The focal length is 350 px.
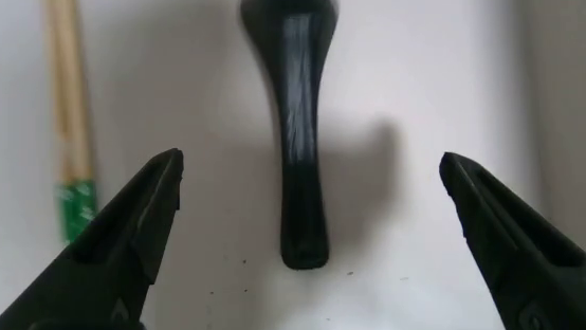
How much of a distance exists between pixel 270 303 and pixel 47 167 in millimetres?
126

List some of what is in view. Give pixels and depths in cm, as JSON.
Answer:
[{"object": "black spoon", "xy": [295, 139], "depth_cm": 16.2}]

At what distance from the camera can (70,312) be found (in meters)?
0.064

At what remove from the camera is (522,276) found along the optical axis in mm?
83

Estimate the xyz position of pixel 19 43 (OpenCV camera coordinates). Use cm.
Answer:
(-13.4, -5.9, 16.7)

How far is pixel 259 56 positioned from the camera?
0.171 m

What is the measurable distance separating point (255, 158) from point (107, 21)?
0.326 feet

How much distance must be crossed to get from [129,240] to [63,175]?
0.360 ft

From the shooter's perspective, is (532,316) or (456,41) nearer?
(532,316)

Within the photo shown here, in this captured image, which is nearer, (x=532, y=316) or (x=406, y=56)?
(x=532, y=316)

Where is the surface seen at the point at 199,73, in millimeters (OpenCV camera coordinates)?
(-45, -44, 168)

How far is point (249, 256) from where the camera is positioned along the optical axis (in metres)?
0.163

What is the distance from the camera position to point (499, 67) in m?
0.173

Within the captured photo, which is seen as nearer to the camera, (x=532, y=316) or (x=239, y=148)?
(x=532, y=316)

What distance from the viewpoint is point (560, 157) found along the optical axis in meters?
0.162

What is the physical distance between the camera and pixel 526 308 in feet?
0.269

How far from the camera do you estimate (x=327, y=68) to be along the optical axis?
16.9 cm

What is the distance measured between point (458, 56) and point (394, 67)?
0.033m
